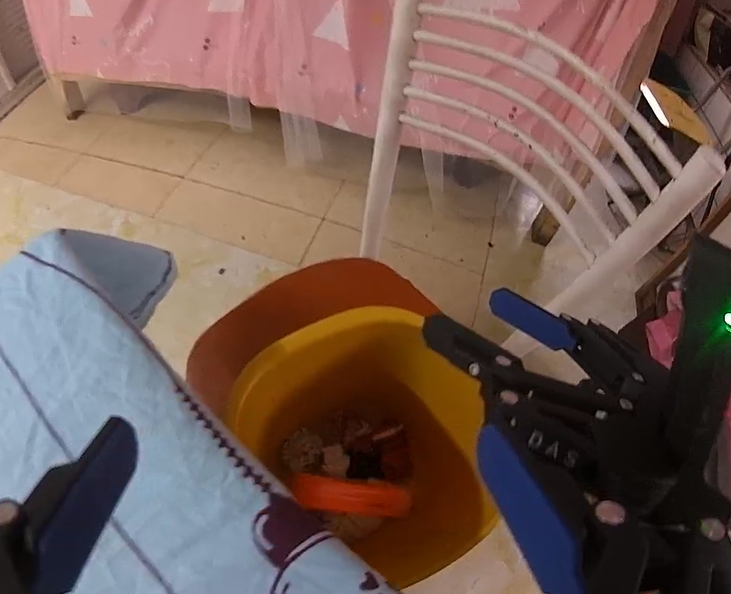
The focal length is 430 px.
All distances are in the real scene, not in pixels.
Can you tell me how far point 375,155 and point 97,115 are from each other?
5.146ft

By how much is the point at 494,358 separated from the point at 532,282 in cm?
117.5

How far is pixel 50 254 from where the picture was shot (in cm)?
23.9

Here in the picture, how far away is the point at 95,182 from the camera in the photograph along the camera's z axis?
1.25m

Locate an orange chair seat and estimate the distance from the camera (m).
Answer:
(299, 296), 0.643 m

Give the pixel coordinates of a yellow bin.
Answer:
(445,399)

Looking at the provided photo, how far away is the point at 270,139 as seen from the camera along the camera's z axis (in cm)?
142.0

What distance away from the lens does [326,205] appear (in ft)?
4.25

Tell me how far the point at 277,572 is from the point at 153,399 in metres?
0.11

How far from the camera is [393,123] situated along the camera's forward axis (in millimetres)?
493

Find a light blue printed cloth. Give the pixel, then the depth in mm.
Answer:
[22, 427], 181 mm

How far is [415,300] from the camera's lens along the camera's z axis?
662mm

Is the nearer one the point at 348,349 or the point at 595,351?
the point at 595,351

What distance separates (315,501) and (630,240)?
14.61 inches

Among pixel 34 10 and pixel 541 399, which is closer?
pixel 541 399

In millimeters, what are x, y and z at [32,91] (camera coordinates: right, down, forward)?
(-1699, -1129, 1543)

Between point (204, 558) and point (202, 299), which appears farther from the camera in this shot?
point (202, 299)

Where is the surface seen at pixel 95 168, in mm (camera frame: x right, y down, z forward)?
(-972, -488, 1285)

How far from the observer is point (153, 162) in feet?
4.32

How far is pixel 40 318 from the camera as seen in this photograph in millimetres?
215
